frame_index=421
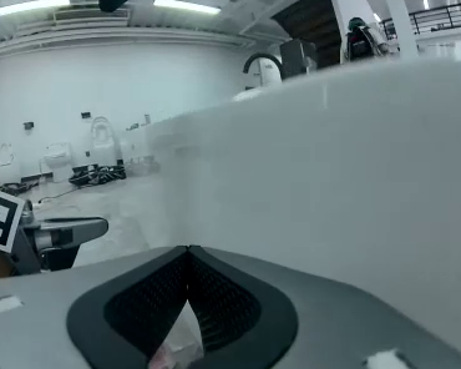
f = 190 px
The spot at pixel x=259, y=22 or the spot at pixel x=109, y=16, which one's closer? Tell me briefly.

The spot at pixel x=109, y=16, it seems.

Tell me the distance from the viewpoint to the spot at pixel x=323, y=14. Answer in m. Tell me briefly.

2.64 metres, roughly.

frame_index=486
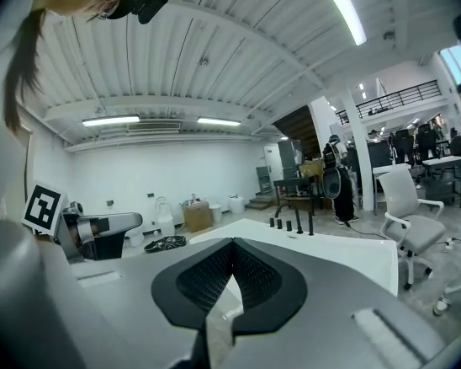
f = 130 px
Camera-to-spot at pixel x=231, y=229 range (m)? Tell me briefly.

Roughly 1.35 metres.

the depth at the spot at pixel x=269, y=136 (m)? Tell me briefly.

Maybe 4.63 metres.

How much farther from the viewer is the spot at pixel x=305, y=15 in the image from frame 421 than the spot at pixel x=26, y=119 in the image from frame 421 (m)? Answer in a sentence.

That's about 0.79 metres.

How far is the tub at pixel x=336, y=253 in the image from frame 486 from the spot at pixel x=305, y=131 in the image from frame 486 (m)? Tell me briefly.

Roughly 4.05 metres in a straight line.

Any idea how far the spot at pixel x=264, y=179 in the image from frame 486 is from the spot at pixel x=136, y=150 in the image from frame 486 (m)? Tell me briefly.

About 4.34 metres.

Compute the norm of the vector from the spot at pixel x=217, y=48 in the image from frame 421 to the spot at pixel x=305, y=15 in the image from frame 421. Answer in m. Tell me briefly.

Approximately 2.09 metres.

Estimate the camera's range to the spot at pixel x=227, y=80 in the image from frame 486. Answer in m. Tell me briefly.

Depth: 1.89 metres.

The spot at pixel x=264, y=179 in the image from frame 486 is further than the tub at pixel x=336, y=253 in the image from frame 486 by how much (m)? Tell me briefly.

Something like 4.23 metres.

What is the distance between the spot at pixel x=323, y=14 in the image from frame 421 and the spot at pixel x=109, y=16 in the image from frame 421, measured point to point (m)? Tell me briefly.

Just about 3.83 metres.

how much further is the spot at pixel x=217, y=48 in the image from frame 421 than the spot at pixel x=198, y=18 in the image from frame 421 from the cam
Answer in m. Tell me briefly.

Roughly 0.88 metres farther from the camera.

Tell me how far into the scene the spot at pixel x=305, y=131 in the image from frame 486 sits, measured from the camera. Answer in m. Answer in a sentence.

That's 3.54 metres.

